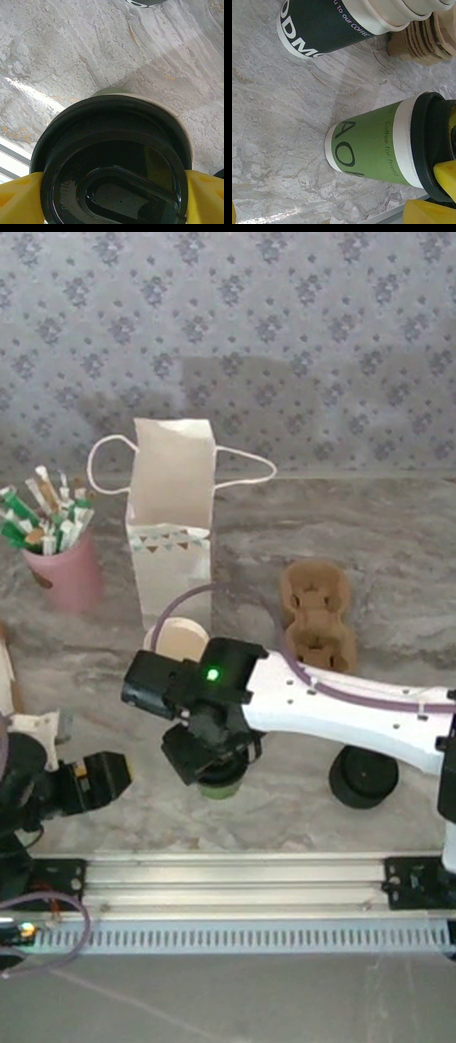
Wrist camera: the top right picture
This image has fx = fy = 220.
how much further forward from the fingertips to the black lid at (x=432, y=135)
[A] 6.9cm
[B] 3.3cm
A
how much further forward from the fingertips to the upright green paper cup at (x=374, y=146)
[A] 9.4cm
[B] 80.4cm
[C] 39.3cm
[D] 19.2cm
A
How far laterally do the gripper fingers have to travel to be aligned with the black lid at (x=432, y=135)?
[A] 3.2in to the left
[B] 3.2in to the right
B
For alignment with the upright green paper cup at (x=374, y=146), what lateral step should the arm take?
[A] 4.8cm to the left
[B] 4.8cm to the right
B
